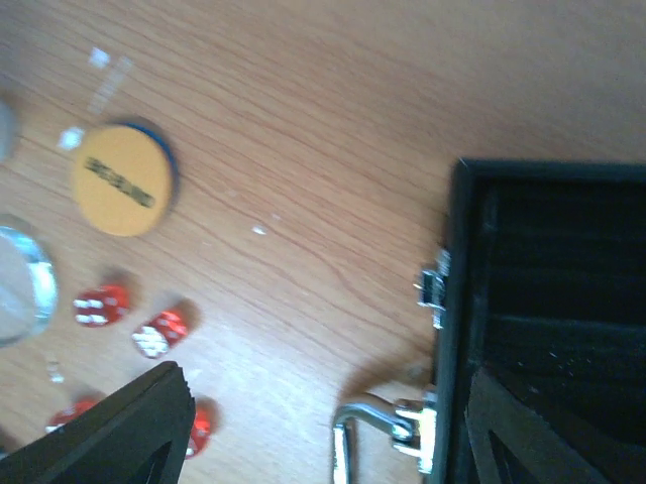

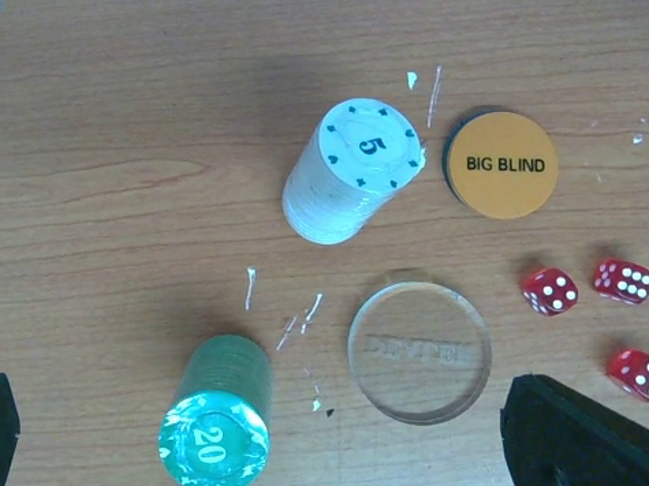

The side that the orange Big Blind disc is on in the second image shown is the right.
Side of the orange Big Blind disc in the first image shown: left.
